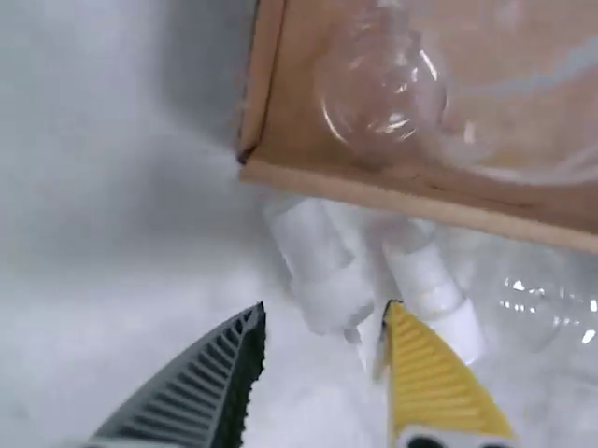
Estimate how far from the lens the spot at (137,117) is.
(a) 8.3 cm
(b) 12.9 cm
(b) 12.9 cm
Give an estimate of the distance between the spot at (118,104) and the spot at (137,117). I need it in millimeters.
7 mm.
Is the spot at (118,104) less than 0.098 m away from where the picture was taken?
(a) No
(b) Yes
(a) No
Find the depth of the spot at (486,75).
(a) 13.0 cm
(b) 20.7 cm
(a) 13.0 cm
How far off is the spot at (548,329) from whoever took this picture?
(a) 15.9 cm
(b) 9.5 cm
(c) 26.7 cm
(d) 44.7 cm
(a) 15.9 cm
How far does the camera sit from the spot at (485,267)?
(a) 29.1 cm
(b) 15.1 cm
(b) 15.1 cm
